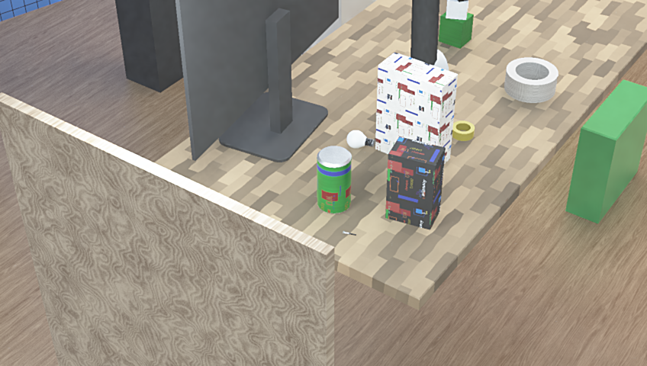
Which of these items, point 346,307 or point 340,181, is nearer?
point 340,181

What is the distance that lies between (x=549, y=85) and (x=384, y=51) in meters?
0.417

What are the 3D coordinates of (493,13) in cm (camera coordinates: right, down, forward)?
(43.5, -43.5, 260.5)

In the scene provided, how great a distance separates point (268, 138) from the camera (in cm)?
216.3

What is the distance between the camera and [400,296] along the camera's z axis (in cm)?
182.5

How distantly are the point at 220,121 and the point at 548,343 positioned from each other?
1392mm

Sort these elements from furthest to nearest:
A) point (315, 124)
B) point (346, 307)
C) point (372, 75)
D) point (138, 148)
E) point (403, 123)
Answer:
point (138, 148)
point (346, 307)
point (372, 75)
point (315, 124)
point (403, 123)

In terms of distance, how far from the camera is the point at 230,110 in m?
1.995

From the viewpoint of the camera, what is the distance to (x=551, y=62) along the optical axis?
7.925 ft

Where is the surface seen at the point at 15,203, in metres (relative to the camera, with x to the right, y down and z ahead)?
(-1.034, 0.068, 3.417)

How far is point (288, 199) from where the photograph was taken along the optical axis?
6.621ft

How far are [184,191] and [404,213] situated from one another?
567mm

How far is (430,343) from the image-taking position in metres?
2.914

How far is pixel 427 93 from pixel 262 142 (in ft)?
1.259

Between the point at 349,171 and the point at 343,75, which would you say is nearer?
the point at 349,171

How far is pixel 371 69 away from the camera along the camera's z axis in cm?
239.5

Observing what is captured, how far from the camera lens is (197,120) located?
1884 mm
